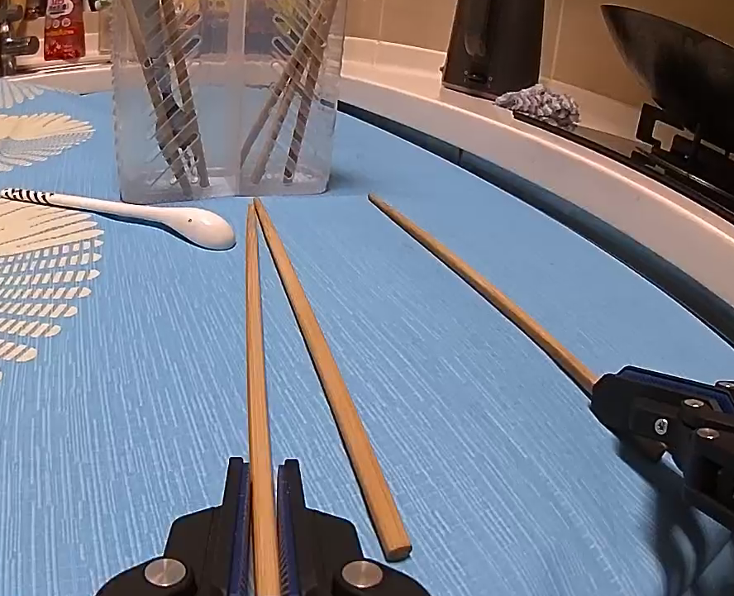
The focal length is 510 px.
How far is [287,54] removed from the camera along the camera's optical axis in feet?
0.948

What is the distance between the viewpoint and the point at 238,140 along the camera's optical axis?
0.303 m

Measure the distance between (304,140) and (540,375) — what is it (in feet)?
0.709

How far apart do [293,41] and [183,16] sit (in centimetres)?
7.0

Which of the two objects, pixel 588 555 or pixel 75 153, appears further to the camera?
pixel 75 153

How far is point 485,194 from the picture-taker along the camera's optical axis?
0.402 m

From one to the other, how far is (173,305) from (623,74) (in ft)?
3.324

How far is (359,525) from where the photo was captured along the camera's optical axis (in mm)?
118

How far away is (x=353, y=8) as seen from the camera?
987mm

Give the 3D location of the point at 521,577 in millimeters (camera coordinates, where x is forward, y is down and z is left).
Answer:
(110, 67, -42)

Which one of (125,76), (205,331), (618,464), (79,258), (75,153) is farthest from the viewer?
(75,153)

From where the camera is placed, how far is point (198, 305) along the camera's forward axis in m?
0.196

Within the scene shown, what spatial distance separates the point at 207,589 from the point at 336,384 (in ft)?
0.302

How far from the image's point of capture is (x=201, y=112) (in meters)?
0.284

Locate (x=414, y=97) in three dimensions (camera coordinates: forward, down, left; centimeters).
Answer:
(52.8, -21.8, -5.9)

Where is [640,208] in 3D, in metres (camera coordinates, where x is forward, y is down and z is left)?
(0.323, -0.066, -0.198)

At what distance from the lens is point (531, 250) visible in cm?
31.1

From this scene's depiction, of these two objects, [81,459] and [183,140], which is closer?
[81,459]

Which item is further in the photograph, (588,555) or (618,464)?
(618,464)

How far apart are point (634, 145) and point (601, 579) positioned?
2.079ft

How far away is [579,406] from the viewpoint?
0.179 metres

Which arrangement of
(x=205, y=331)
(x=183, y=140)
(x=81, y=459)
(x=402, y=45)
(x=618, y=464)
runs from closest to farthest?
(x=81, y=459) < (x=618, y=464) < (x=205, y=331) < (x=183, y=140) < (x=402, y=45)

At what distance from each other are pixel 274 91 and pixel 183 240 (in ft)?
0.390
